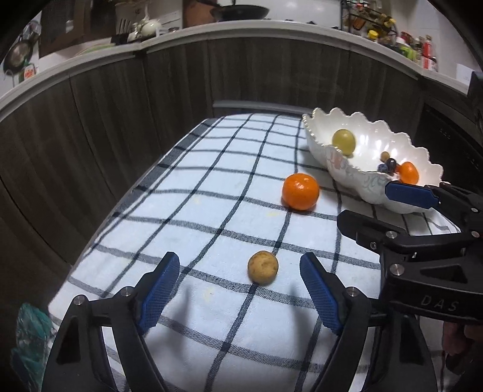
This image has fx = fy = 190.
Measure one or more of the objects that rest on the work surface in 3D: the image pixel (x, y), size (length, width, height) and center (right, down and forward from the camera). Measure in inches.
1. small brown potato: [263, 266]; [0.9, 0.9, 0.8]; [0.7, 2.4, 5.7] in

